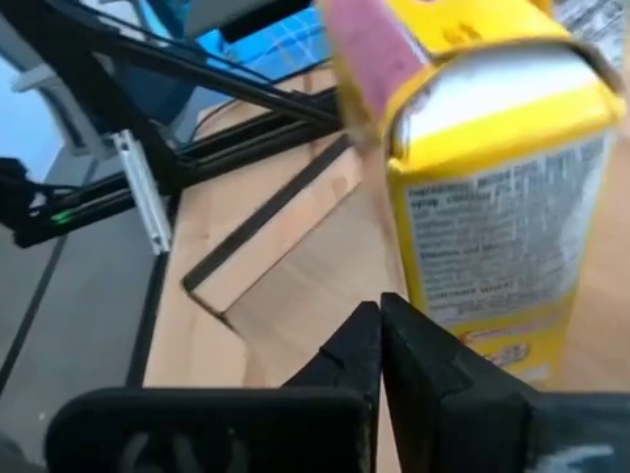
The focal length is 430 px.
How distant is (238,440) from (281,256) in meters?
0.203

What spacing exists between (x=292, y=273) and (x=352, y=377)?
167 millimetres

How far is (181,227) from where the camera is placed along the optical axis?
0.548 m

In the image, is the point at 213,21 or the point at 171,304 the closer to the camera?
the point at 171,304

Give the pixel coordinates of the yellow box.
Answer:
[503, 184]

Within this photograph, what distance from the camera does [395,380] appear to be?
83mm

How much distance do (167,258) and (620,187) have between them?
467 millimetres

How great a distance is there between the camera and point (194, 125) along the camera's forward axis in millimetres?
676

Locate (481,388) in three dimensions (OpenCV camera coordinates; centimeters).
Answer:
(2.4, 2.2, 5.9)

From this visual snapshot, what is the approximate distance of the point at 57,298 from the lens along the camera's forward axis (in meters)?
2.058

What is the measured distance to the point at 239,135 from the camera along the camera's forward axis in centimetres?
60.1

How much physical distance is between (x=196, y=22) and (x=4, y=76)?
88.67 inches

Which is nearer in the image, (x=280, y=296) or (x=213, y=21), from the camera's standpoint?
(x=280, y=296)

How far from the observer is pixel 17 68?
5.121 feet

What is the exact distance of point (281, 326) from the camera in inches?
8.34

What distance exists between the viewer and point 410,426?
0.075 meters

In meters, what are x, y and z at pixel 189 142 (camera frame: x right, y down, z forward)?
(-0.184, -0.138, 0.637)

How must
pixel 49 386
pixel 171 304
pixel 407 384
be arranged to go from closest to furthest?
pixel 407 384
pixel 171 304
pixel 49 386
